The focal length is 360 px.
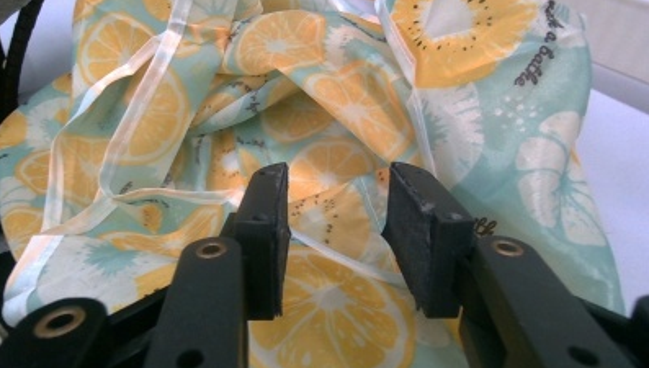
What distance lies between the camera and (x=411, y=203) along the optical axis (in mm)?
84

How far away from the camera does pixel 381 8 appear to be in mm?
134

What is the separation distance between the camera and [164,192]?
0.153m

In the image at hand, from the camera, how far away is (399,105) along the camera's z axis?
0.426 ft

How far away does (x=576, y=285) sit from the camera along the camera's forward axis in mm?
88

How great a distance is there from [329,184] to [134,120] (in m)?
0.102

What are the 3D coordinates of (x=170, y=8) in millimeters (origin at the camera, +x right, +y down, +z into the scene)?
(-90, -102, 204)

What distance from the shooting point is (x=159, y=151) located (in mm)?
183

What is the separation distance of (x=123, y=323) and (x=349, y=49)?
127mm

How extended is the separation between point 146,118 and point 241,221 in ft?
0.436

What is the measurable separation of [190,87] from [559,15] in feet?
0.536

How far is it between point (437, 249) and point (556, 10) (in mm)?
89

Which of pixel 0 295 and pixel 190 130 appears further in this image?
pixel 0 295

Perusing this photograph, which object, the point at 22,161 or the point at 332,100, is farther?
the point at 22,161

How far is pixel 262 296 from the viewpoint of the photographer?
76 millimetres

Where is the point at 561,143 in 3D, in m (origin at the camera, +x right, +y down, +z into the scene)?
(0.066, -0.011, 0.099)

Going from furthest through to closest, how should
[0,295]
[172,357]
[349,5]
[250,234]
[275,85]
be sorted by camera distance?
[0,295] > [349,5] > [275,85] > [250,234] > [172,357]

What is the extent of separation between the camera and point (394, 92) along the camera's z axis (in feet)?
0.427

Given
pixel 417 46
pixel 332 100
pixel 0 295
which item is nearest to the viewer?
pixel 417 46

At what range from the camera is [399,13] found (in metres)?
0.128

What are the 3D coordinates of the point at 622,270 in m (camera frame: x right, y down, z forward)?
(0.108, 0.032, 0.131)

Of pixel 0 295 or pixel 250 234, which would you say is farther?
pixel 0 295
